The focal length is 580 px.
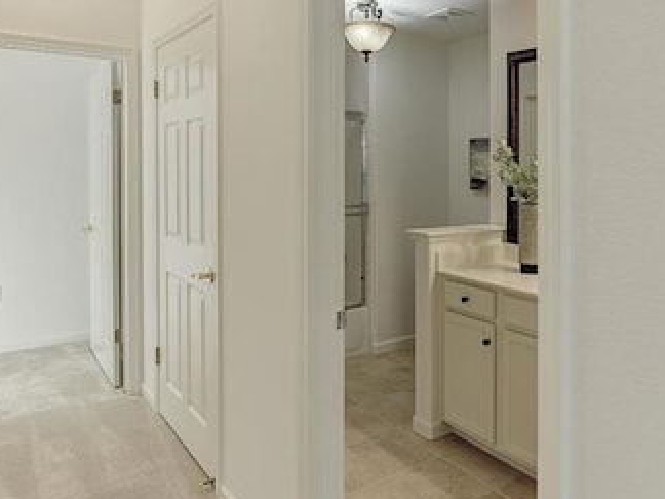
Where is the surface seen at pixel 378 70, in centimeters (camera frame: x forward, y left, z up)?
(441, -36, 140)

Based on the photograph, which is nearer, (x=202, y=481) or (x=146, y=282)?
(x=202, y=481)

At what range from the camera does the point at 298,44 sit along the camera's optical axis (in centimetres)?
174

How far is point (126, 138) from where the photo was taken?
3380 mm

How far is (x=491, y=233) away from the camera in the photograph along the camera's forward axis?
127 inches

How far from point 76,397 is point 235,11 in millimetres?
2557

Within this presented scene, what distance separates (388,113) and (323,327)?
3077mm

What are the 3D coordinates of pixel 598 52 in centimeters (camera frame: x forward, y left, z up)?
(91, -43, 32)

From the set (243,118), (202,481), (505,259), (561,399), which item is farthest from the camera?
(505,259)

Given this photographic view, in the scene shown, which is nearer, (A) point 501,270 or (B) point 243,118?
(B) point 243,118

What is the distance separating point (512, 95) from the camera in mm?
3289

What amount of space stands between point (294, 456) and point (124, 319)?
2053 millimetres

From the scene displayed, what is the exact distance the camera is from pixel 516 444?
2.60 meters

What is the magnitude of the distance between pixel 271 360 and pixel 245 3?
1.29m

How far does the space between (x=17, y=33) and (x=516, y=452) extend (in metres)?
3.22

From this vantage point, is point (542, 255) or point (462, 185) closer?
point (542, 255)

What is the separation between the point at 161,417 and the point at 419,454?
140 centimetres

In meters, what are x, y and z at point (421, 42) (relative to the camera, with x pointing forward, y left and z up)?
(4.61, -0.74, 1.70)

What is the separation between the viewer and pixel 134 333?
3549mm

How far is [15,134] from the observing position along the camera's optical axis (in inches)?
172

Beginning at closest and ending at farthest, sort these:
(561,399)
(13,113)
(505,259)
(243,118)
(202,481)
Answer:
(561,399)
(243,118)
(202,481)
(505,259)
(13,113)

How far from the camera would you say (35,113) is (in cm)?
441

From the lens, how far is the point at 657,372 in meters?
0.88
